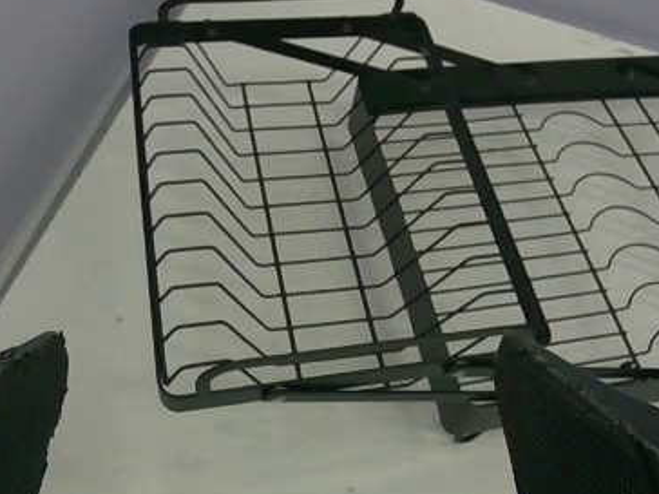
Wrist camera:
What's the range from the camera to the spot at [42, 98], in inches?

21.9 inches

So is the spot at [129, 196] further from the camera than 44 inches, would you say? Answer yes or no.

no

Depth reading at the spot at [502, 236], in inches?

16.4 inches

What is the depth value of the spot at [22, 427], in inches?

4.7 inches

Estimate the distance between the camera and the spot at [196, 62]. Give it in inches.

22.6 inches

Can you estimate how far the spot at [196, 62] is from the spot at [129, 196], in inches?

4.8 inches

